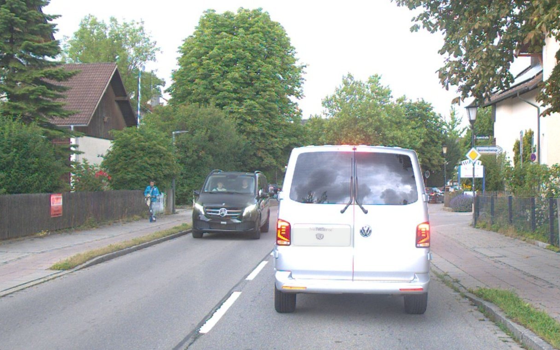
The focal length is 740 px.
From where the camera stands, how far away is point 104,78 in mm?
49594

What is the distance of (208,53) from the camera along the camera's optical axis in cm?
5754

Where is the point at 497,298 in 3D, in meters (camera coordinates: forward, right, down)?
(9.15, 2.73, 1.48)

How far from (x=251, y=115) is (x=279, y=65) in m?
5.01

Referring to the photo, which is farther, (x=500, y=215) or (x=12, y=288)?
(x=500, y=215)

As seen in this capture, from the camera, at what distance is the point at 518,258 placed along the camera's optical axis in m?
14.9

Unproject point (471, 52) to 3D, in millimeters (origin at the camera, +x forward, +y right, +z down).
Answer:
(12058, 3147, -1927)

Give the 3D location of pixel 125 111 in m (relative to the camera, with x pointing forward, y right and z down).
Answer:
(54.36, -11.02, -4.32)

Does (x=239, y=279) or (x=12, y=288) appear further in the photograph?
(x=239, y=279)

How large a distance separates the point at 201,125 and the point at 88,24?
56.7ft

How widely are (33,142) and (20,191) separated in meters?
1.34

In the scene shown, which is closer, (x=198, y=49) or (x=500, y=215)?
(x=500, y=215)

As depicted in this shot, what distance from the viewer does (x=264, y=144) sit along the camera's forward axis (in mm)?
55785

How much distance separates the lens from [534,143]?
44313 millimetres

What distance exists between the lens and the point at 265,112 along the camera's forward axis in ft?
184

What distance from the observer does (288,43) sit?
2410 inches

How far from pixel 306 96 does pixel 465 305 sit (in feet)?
168

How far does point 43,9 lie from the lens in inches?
940

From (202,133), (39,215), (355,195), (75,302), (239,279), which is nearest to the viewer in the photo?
(355,195)

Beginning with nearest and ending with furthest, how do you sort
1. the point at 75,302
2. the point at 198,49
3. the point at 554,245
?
the point at 75,302, the point at 554,245, the point at 198,49

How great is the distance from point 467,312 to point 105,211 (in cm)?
1850

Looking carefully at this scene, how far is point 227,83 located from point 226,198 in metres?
33.6

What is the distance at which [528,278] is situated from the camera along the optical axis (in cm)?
1177
